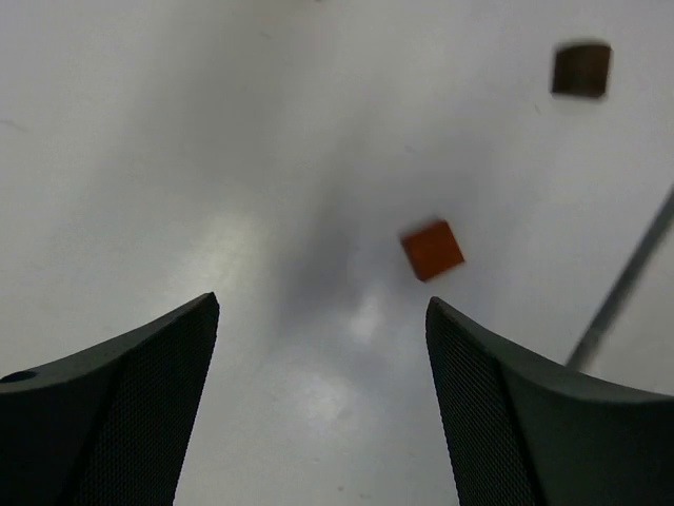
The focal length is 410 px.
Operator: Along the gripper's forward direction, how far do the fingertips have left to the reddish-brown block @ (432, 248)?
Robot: 8.4 centimetres
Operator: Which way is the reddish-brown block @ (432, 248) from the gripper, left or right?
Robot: right
